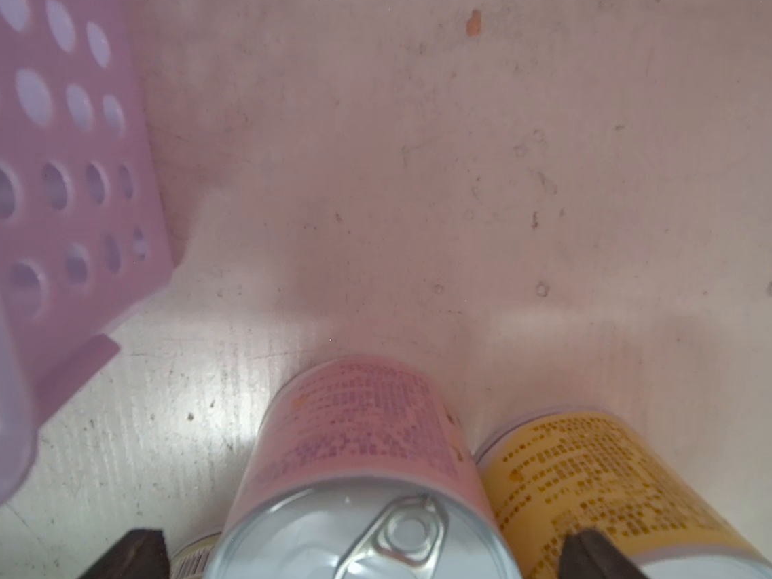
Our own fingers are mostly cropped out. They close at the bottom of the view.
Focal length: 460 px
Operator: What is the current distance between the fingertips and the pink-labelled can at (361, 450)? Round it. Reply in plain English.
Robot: The pink-labelled can at (361, 450) sits 2 cm from the gripper's fingertips.
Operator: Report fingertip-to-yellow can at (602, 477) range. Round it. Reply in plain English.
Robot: The yellow can at (602, 477) sits 7 cm from the gripper's fingertips.
